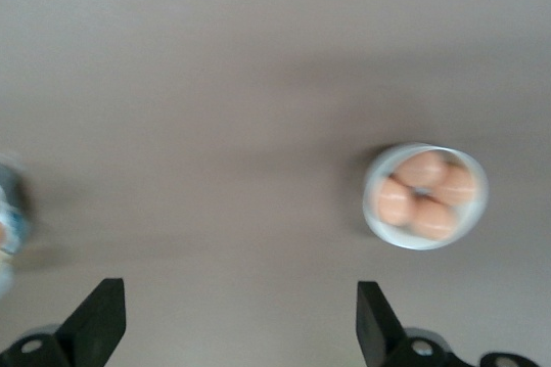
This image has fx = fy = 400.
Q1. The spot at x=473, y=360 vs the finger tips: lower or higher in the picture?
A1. The spot at x=473, y=360 is lower in the picture.

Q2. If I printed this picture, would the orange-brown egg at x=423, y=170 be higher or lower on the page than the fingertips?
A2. The orange-brown egg at x=423, y=170 is higher in the picture.

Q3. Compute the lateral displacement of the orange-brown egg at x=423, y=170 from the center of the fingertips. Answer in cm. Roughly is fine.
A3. 17 cm to the right to line up with the orange-brown egg at x=423, y=170.

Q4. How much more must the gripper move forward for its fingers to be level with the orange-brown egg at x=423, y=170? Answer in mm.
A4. About 230 mm.

